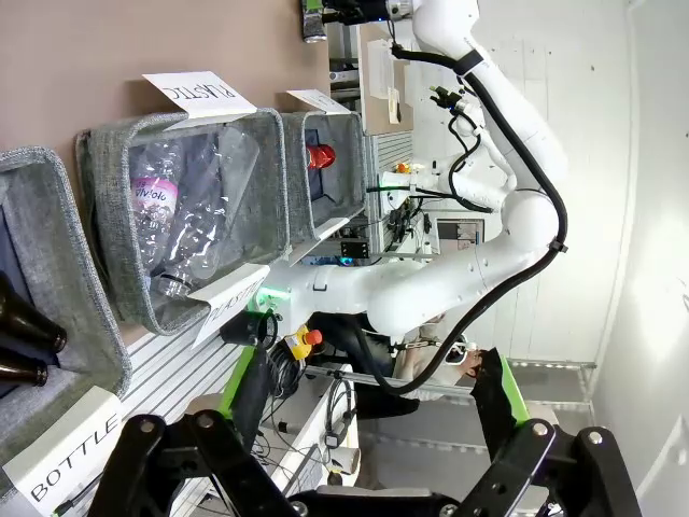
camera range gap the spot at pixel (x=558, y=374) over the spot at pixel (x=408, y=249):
3.2 feet
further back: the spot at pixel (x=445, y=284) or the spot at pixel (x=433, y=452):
The spot at pixel (x=433, y=452)
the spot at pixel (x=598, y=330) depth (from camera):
10.8 feet
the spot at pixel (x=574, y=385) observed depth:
10.6 feet
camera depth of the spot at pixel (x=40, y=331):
0.9 feet
